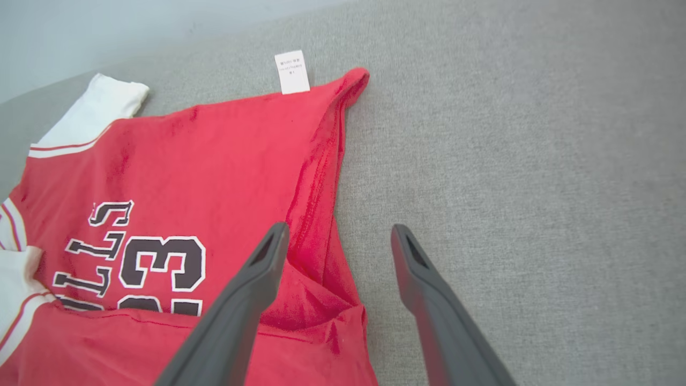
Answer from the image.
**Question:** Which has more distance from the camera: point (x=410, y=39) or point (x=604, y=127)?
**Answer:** point (x=410, y=39)

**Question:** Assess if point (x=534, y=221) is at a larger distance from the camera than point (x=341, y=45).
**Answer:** no

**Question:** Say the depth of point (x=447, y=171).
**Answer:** 0.192 m

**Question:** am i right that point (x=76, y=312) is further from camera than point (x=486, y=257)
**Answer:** yes

